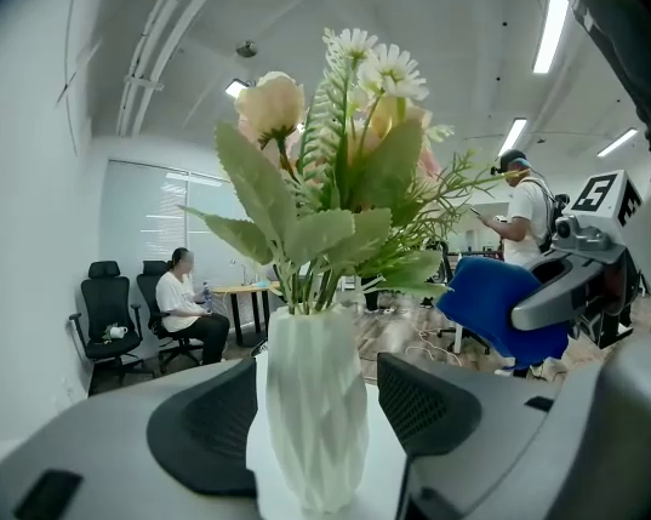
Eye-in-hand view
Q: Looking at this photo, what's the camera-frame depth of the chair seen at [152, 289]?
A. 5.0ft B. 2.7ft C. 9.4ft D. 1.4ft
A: A
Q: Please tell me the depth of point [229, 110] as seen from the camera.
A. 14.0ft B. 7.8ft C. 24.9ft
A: B
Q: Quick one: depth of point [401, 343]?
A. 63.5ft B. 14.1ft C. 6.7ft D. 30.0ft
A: C
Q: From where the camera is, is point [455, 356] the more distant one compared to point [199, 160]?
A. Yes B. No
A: B
